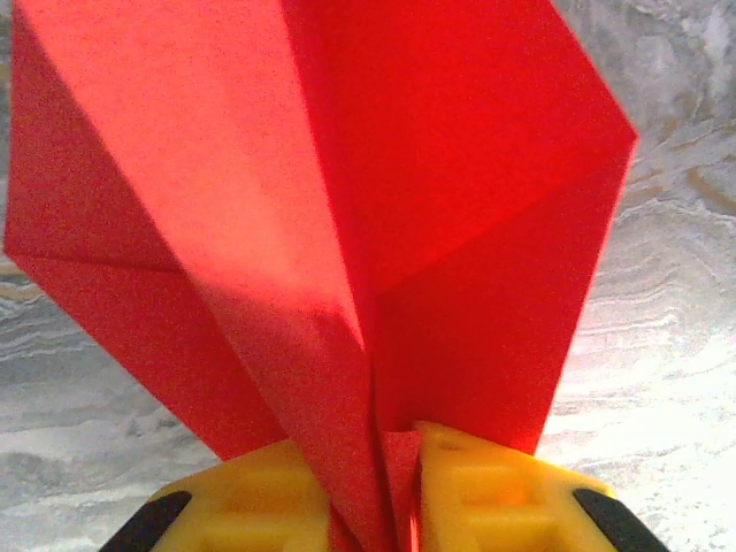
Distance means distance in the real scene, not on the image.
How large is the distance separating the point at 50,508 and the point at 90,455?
0.047 ft

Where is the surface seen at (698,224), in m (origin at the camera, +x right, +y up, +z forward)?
(0.072, 0.011, 0.098)

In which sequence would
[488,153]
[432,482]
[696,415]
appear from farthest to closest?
[696,415], [488,153], [432,482]

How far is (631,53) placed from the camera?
89 mm

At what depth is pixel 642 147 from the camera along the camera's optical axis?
93 mm

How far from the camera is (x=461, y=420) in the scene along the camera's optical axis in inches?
3.32

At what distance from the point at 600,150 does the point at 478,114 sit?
2.5 cm

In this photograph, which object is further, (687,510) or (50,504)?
(687,510)

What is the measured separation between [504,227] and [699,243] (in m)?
0.048

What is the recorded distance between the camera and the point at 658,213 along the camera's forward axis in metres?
0.096

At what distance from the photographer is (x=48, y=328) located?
84mm

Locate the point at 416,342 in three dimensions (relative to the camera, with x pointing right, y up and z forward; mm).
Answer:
(8, -12, 85)

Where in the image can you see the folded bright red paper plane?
(345, 207)

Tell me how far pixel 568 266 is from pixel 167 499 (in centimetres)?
8.0

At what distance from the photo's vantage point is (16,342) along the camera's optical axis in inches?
3.29

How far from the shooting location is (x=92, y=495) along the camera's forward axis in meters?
0.091

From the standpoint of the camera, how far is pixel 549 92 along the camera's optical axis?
0.271ft

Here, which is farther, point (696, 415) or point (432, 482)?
point (696, 415)
